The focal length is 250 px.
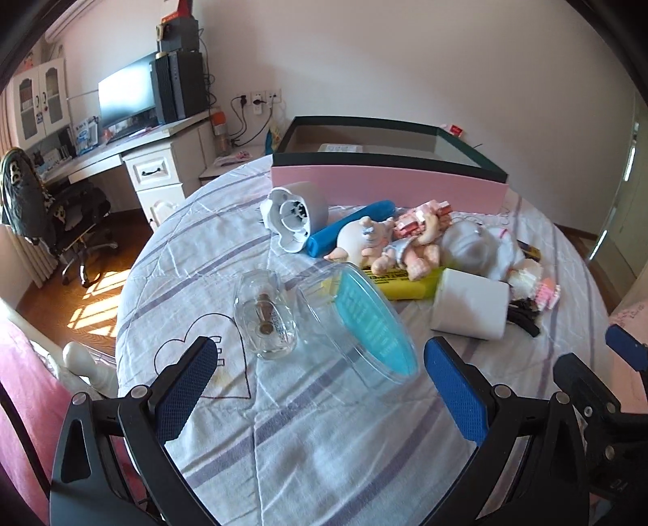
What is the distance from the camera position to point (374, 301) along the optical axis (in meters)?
0.103

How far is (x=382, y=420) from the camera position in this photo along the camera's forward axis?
0.338ft

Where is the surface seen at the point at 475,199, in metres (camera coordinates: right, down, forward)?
(0.182, -0.078, 0.242)

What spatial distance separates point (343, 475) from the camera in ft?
0.272

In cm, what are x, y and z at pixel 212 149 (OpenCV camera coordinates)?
(-55.8, -61.8, 112.2)

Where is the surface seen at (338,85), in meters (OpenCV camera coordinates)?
(0.104, -0.945, 1.049)

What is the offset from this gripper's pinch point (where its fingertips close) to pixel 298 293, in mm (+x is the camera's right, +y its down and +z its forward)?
(-13, -16, 36)

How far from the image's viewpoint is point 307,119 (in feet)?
1.263

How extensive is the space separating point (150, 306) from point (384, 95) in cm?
139.5

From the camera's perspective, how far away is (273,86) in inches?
41.48

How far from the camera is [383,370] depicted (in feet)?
0.408

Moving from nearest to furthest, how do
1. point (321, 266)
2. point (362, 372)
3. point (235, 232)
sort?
point (362, 372) → point (321, 266) → point (235, 232)

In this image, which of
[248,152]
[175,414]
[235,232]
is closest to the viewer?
[175,414]

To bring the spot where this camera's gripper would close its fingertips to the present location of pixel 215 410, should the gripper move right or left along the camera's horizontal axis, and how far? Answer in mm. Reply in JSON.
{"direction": "left", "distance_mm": 53}

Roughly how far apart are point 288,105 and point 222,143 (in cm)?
41.0

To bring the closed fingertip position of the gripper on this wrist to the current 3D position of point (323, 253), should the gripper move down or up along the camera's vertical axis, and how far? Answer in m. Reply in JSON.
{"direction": "up", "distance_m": 0.045}

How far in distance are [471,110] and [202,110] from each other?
150.1 centimetres

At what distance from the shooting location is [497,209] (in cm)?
24.7

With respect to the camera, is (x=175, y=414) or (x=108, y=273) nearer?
(x=175, y=414)

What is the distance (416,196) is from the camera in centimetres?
24.5

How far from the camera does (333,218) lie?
0.235 m

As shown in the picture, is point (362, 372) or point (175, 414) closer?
point (175, 414)

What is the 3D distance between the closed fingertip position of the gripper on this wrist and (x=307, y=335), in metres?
0.014

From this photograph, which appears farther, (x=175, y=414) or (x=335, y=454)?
(x=335, y=454)

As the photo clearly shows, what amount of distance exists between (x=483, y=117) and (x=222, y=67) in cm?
152.7

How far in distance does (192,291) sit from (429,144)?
1.506ft

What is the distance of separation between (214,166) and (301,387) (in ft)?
4.066
